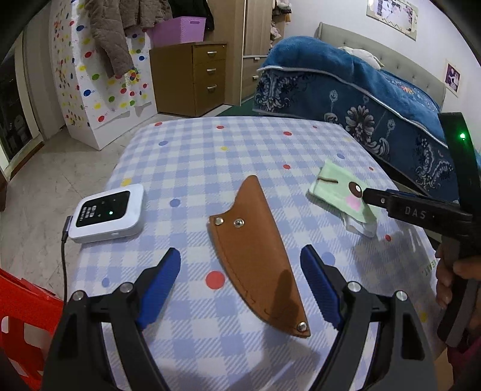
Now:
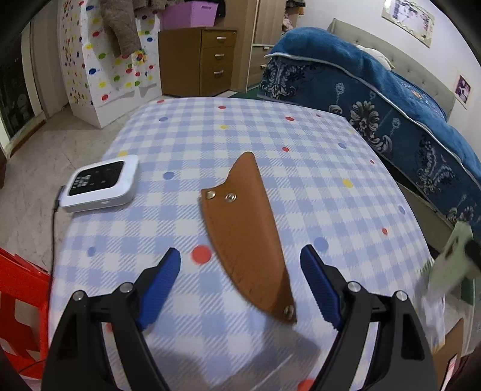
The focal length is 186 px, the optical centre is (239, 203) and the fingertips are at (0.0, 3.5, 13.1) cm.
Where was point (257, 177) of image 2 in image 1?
[262, 200]
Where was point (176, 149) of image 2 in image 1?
[180, 175]
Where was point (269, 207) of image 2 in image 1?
[276, 228]
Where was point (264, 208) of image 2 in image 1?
[272, 230]
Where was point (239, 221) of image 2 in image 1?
[249, 246]
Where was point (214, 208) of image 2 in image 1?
[224, 234]
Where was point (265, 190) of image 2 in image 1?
[270, 212]
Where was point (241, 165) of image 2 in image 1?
[246, 190]
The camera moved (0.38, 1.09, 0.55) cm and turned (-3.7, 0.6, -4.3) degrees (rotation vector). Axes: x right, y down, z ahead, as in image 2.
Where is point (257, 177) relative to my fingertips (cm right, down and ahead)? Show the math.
Match in image 1: (262, 200)
Lens distortion: small
Corrected for the turn = (262, 200) rotated by (3.7, -0.6, 4.3) degrees = (261, 190)
Disparity in y = 190 - 177 = 13 px
Pixels from centre = 190 - 203 = -13 px
Depth = (focal length · move down - pixels from centre · move ahead) / disparity = (186 · 1.09 - (-13) · 0.55) / 13 = (202.74 - (-7.15)) / 13 = 209.89 / 13 = 16.1 cm
Right of the camera = (x - centre x) · depth / focal length = (257 - 239) · 16.1 / 186 = 1.6 cm
Down from the camera = (y - centre y) · depth / focal length = (177 - 203) · 16.1 / 186 = -2.3 cm
From the fingertips = (right, down, depth) - fingertips = (1.6, -2.3, 16.1) - (0.0, 3.5, 13.1) = (1.6, -5.8, 3.0) cm
Would closing now pinch that exact spot? no
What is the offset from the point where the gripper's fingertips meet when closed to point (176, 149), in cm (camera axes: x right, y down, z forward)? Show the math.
Match in image 1: (180, 175)
Lens distortion: small
Corrected for the turn = (180, 175) rotated by (3.7, -0.6, 4.3) degrees = (180, 158)
Disparity in y = 158 - 149 = 9 px, too small to triangulate
Depth ≈ 20.0 cm
Right of the camera ≈ -7.3 cm
Down from the camera ≈ -6.2 cm
From the fingertips = (right, down, depth) - fingertips = (-7.3, -6.2, 20.0) - (0.0, 3.5, 13.1) = (-7.3, -9.7, 6.9) cm
Would closing now pinch that exact spot? no
